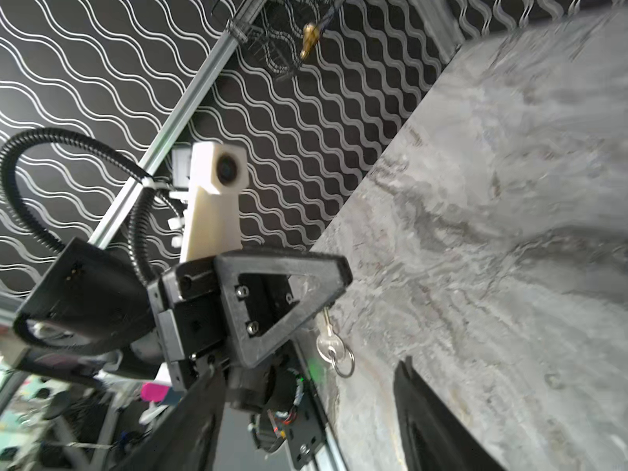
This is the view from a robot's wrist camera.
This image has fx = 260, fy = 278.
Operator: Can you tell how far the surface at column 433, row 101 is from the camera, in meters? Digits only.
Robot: 0.584
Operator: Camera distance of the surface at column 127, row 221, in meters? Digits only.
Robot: 0.536
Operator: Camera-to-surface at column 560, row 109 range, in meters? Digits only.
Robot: 0.372
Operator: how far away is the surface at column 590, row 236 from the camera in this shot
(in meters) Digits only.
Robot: 0.286
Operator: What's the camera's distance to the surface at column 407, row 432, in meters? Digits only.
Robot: 0.086
